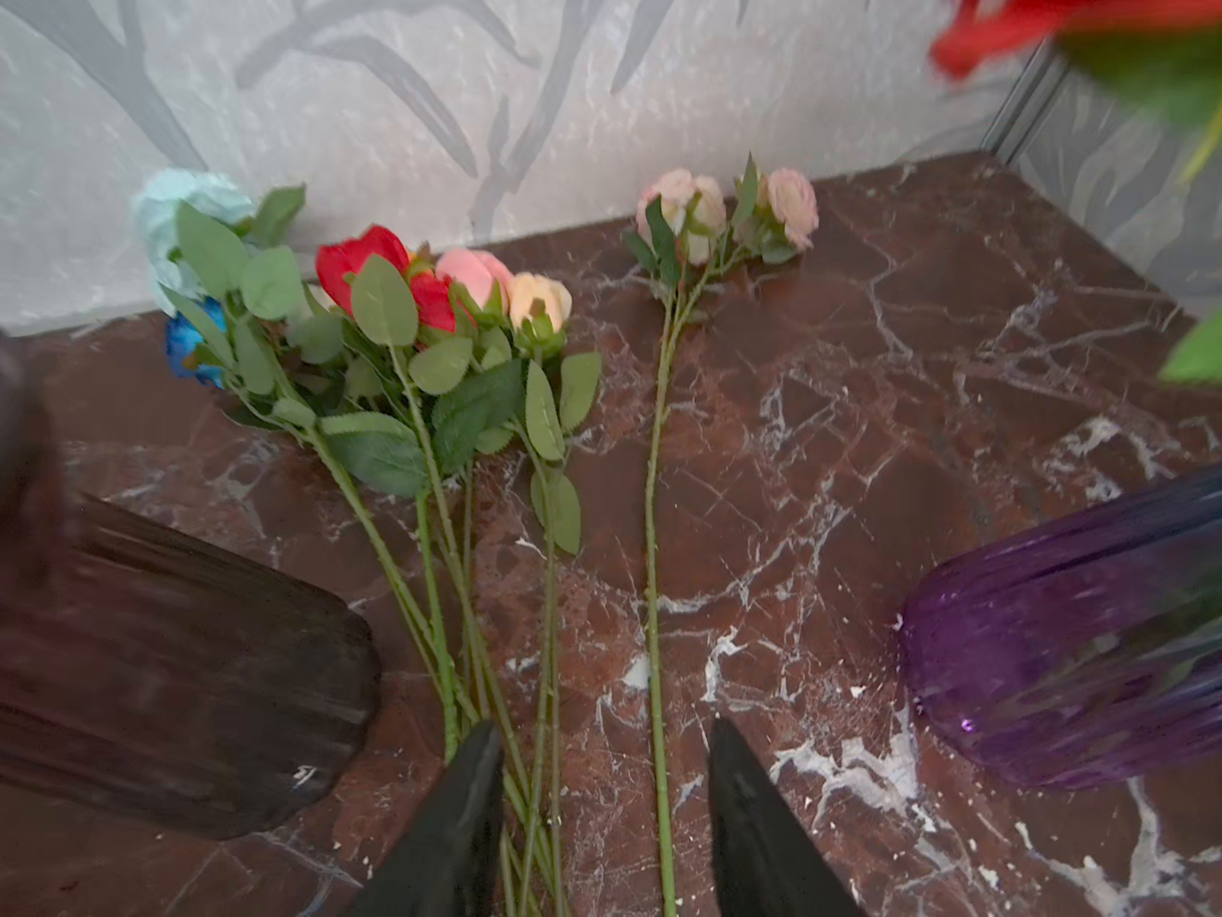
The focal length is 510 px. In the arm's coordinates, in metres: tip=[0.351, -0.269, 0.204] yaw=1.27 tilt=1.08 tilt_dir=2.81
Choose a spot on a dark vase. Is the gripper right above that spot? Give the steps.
Dark vase: at (98, 663)
Going straight down, the gripper lands at: (580, 813)
Offset right in the picture ≈ -0.129 m
Offset up in the picture ≈ 0.026 m
Picture right, in the arm's axes = (cos(yaw), sin(yaw)) = (cos(1.27), sin(1.27)) = (0.296, 0.955)
Picture up, in the arm's axes = (-sin(yaw), cos(yaw)) = (-0.955, 0.296)
Move = offset right · picture right + offset up · picture up = -0.129 · (0.296, 0.955) + 0.026 · (-0.955, 0.296) = (-0.063, -0.115) m
Target = tip + move = (0.351, -0.269) + (-0.063, -0.115) = (0.288, -0.384) m
Length of the move = √((-0.063)² + (-0.115)²) = 0.131 m
Lined up (within 0.02 m)? 0.131 ≥ 0.02, so no
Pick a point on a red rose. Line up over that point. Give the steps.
Red rose: at (338, 259)
Going straight down, the gripper lands at: (580, 813)
Offset right in the picture ≈ -0.151 m
Offset up in the picture ≈ 0.260 m
Picture right, in the arm's axes = (cos(yaw), sin(yaw)) = (cos(1.27), sin(1.27)) = (0.296, 0.955)
Picture up, in the arm's axes = (-sin(yaw), cos(yaw)) = (-0.955, 0.296)
Move = offset right · picture right + offset up · picture up = -0.151 · (0.296, 0.955) + 0.260 · (-0.955, 0.296) = (-0.293, -0.067) m
Target = tip + move = (0.351, -0.269) + (-0.293, -0.067) = (0.058, -0.336) m
Length of the move = √((-0.293)² + (-0.067)²) = 0.301 m
Lined up to begin with (within 0.02 m)? 0.301 ≥ 0.02, so no
